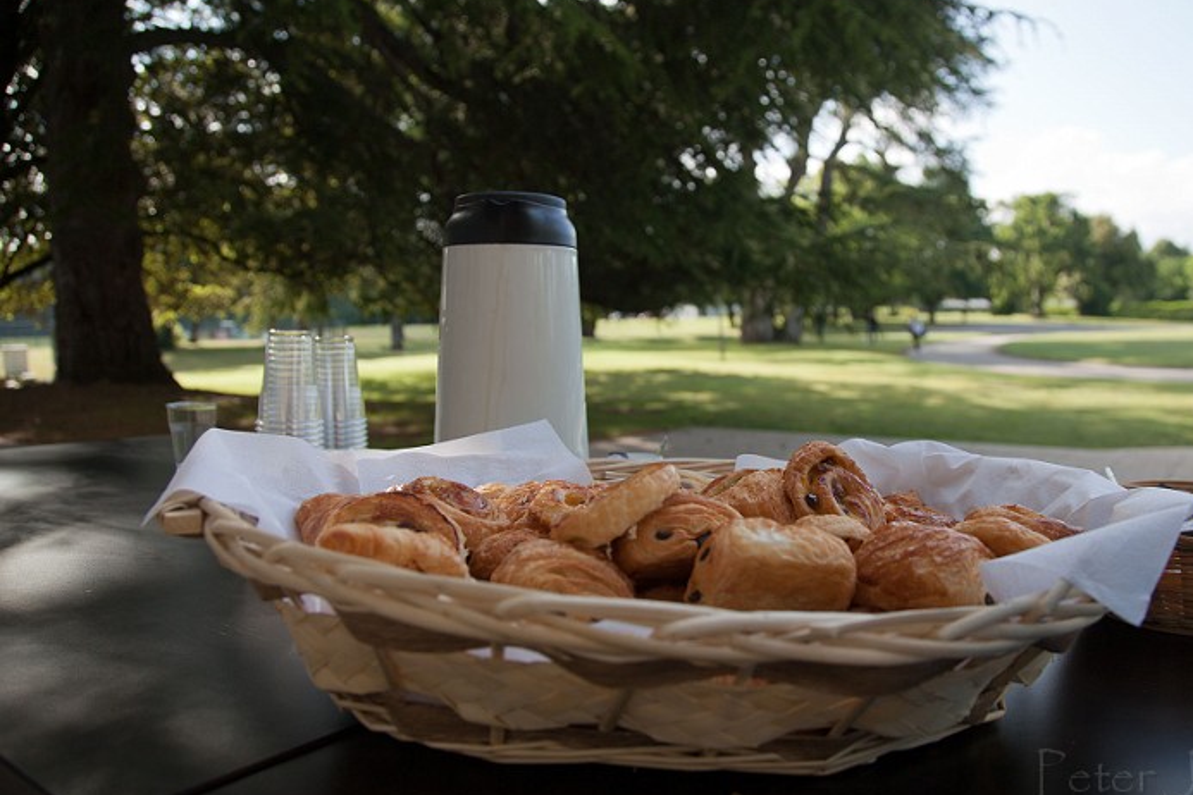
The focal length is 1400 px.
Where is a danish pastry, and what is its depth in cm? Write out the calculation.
Location: (772, 568)
Endpoints: (694, 566), (854, 570)
Apparent span = sqrt((854 - 694)^2 + (570 - 566)^2) = 160 px
Real span ≈ 7.4 cm
Distance from the camera = focal length * real span / apparent span = 1400 * 7.4 / 160 = 64.8 cm
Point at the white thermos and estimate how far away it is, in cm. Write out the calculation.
Location: (512, 319)
Endpoints: (508, 191), (512, 422)
Apparent span = sqrt((512 - 508)^2 + (422 - 191)^2) = 231 px
Real span ≈ 18.9 cm
Distance from the camera = focal length * real span / apparent span = 1400 * 18.9 / 231 = 114.5 cm
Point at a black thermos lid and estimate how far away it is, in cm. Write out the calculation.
Location: (510, 219)
Endpoints: (450, 219), (572, 222)
Apparent span = sqrt((572 - 450)^2 + (222 - 219)^2) = 122 px
Real span ≈ 9.9 cm
Distance from the camera = focal length * real span / apparent span = 1400 * 9.9 / 122 = 113.6 cm
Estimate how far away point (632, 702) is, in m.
0.602
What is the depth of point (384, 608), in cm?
58.9
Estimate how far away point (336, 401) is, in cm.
126.1
